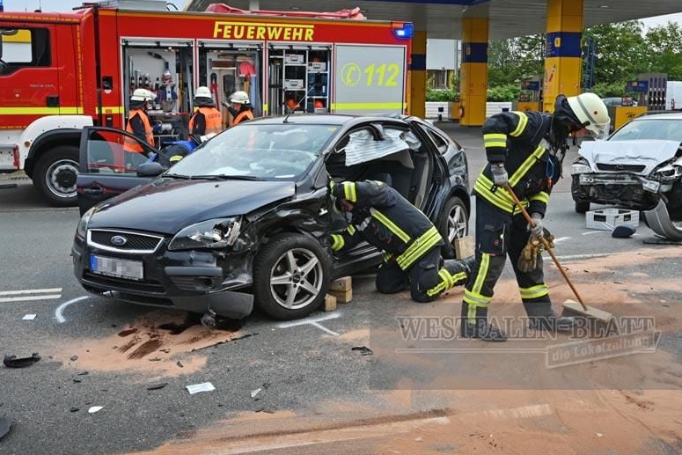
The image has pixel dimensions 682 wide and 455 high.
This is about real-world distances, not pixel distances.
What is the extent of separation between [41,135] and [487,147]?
8590 millimetres

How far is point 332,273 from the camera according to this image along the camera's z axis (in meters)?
6.10

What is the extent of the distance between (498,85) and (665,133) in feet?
176

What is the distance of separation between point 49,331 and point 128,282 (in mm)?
759

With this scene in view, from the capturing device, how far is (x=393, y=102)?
14.2m

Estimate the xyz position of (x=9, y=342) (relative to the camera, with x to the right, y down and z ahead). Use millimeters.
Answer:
(-2274, 789, 5355)

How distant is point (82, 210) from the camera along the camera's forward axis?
305 inches

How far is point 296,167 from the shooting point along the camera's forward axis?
617 cm

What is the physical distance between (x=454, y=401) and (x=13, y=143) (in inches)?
375

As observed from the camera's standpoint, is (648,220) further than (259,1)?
No

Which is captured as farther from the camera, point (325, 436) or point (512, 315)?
point (512, 315)

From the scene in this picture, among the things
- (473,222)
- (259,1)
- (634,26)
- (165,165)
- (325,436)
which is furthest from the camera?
(634,26)

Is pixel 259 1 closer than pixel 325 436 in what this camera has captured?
No

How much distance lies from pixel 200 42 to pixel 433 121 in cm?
2559

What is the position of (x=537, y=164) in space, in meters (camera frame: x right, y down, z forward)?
(1.36, -0.44, 5.33)

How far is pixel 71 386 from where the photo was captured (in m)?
4.58

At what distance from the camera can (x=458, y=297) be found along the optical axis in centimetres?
646

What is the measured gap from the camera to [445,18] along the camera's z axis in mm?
30702

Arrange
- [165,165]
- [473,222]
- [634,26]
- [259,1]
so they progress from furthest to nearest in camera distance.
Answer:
[634,26], [259,1], [473,222], [165,165]

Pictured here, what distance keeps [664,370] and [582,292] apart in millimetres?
1864

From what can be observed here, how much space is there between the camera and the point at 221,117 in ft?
39.8

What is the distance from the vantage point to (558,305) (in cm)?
625

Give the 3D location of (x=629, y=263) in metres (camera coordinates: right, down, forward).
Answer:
(2.99, 0.37, 7.97)
